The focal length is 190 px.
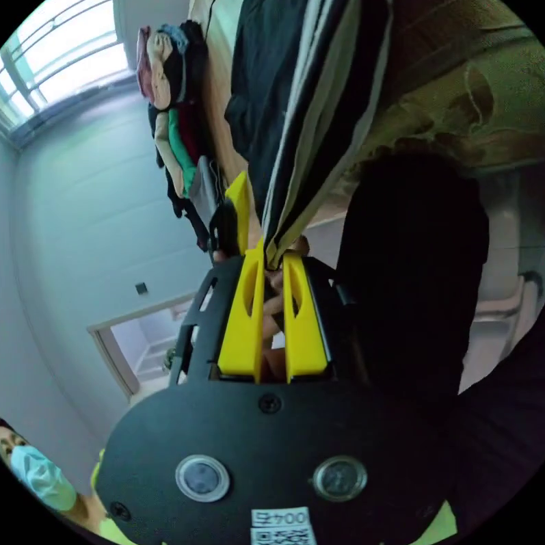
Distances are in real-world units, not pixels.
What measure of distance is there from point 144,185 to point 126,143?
612 millimetres

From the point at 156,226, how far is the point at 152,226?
0.037 metres

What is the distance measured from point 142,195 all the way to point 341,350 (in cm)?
224.7

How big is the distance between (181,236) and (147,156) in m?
1.011

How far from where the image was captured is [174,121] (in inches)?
24.87

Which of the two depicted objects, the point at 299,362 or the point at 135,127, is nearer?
the point at 299,362

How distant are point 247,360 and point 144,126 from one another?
2.656 m

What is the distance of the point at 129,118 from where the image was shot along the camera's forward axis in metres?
1.398

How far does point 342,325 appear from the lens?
0.242 feet

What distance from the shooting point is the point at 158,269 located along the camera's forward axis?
5.800 feet

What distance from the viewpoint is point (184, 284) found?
6.192 ft

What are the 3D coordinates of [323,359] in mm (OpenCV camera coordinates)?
(18, 32, 64)

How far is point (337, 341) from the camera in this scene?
6.9 cm

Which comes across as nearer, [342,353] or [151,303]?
[342,353]

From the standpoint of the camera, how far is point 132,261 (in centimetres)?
165.6

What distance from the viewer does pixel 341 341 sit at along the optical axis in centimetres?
6.9

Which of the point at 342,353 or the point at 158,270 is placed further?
the point at 158,270

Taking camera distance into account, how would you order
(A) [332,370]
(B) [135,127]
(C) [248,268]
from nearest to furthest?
(A) [332,370] → (C) [248,268] → (B) [135,127]

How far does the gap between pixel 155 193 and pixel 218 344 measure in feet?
7.156

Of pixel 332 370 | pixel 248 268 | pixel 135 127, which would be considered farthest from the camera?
pixel 135 127

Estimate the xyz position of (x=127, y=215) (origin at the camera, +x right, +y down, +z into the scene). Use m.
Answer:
(-1.505, -0.559, 1.593)

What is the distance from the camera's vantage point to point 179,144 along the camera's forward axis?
2.173 feet

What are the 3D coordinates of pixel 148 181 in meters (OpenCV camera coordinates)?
(-1.330, -0.938, 1.636)
